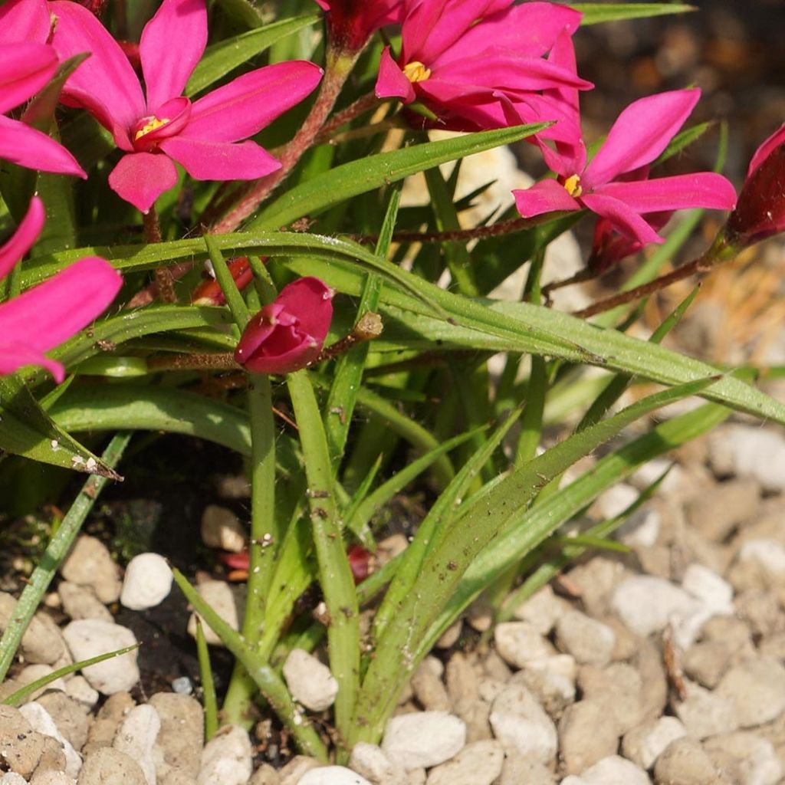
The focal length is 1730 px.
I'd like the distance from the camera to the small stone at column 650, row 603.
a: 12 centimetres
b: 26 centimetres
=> b
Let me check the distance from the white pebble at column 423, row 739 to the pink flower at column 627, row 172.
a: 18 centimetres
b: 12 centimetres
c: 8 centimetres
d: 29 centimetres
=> c
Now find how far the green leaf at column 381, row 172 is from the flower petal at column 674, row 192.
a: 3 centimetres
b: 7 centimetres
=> a
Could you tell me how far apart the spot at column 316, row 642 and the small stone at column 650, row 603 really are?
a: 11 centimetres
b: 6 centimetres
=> b
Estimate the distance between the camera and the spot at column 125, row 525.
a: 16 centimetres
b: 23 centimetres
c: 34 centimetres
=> b
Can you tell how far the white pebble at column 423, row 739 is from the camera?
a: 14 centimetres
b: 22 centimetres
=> b
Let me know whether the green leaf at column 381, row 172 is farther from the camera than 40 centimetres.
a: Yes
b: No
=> b
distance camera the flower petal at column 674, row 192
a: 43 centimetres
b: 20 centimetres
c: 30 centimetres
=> b
